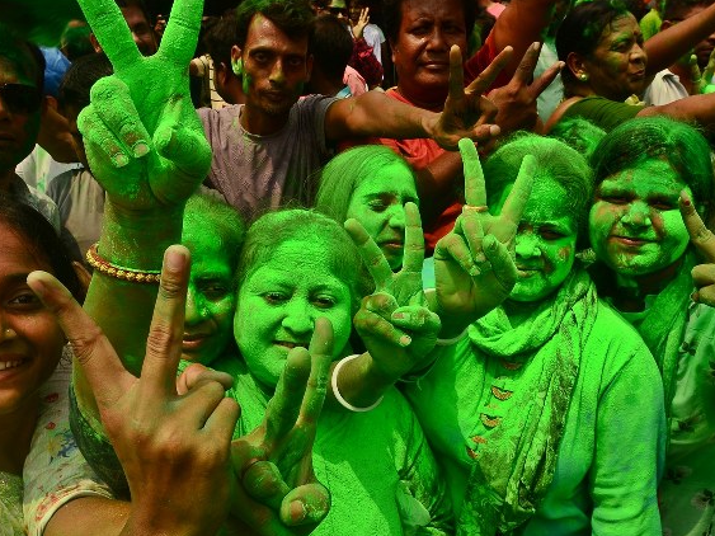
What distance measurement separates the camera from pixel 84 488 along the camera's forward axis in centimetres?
157

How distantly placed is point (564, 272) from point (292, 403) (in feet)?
3.55

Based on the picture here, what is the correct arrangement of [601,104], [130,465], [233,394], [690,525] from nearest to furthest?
[130,465] < [233,394] < [690,525] < [601,104]

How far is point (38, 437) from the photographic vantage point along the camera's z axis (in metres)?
1.79

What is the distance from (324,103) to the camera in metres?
3.19

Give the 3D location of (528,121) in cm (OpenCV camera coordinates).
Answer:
(64, -54, 288)

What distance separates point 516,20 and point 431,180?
2.65 ft

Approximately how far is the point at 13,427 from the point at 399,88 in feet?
6.53

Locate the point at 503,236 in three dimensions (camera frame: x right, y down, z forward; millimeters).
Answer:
(357, -76, 1904)

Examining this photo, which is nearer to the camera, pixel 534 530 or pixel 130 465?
pixel 130 465

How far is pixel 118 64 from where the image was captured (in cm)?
133

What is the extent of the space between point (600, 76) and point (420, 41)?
3.52ft

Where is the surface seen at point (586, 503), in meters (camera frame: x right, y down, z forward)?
(0.63, 0.65, 2.15)

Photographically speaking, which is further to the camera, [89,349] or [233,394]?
[233,394]

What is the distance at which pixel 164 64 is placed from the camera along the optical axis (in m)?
1.35

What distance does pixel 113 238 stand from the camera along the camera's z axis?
1397 millimetres

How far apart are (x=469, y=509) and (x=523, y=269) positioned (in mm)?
661

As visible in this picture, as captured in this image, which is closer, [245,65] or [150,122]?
[150,122]

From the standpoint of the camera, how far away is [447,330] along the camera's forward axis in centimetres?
201

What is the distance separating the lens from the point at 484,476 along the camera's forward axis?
2.05m

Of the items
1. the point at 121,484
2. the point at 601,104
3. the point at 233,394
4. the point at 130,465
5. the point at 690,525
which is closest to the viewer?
the point at 130,465

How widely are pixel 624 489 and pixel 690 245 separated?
2.37 feet

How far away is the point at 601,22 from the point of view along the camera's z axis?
358 cm
